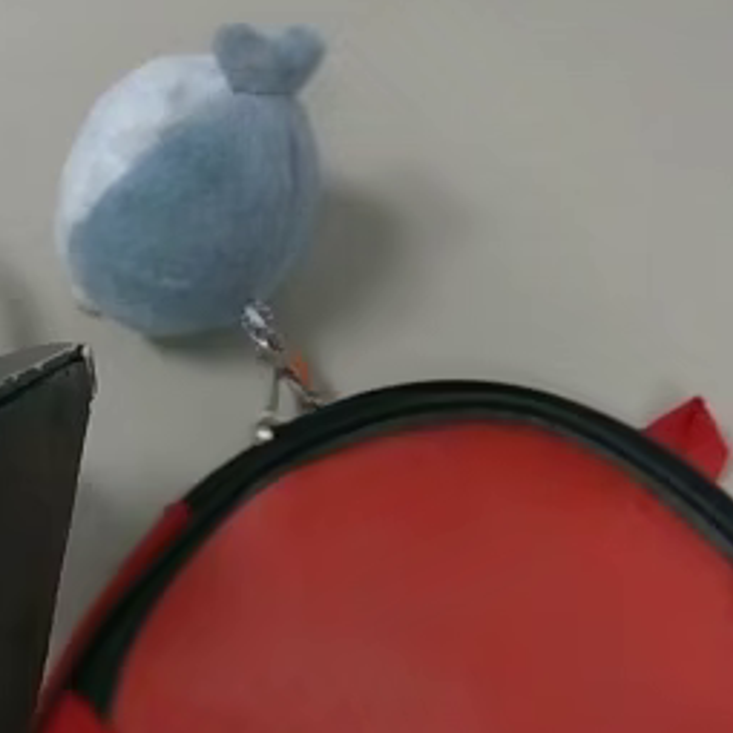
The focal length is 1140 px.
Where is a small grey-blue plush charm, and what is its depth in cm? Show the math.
Location: (191, 182)
Opposite edges: (185, 332), (191, 56)
Apparent size = sqrt((191 - 185)**2 + (332 - 56)**2) = 276 px
Actual size ~ 7.4 cm
Distance from the camera = focal length * actual size / apparent size = 1140 * 7.4 / 276 = 30.6 cm
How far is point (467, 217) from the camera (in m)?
0.368
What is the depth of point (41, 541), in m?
0.090
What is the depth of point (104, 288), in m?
0.298
